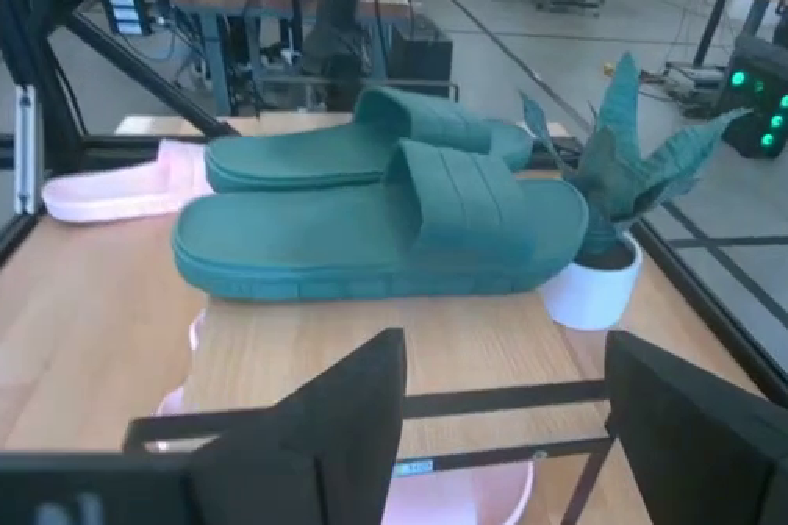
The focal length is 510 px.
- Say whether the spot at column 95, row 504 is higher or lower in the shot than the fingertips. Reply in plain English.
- The spot at column 95, row 504 is lower in the shot.
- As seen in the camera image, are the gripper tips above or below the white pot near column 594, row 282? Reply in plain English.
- In the camera image, the gripper tips are below the white pot near column 594, row 282.
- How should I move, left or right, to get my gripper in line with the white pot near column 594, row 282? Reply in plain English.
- The lateral correction needed for the white pot near column 594, row 282 is to the right.
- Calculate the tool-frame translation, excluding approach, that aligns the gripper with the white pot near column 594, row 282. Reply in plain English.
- The sideways and vertical offset from the gripper's axis to the white pot near column 594, row 282 is 12.3 centimeters right and 11.4 centimeters down.
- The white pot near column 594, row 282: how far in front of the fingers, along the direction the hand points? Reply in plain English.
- To be level with the white pot near column 594, row 282, the gripper must still advance 35.1 centimeters.
